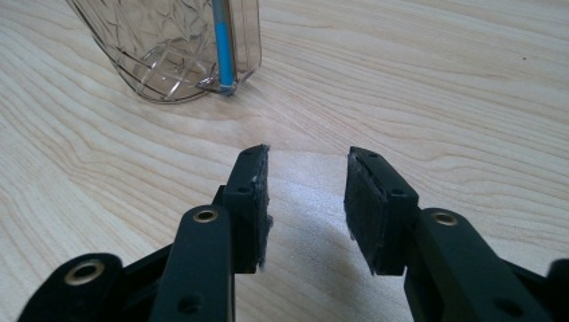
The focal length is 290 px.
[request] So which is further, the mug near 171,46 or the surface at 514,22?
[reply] the surface at 514,22
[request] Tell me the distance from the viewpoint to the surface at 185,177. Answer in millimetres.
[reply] 145 mm
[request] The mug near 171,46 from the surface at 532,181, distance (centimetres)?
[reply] 18.5 cm
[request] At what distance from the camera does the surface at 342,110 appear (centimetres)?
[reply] 16.2 cm
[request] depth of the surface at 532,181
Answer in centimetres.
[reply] 13.0 cm
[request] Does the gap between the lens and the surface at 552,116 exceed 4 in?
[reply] yes
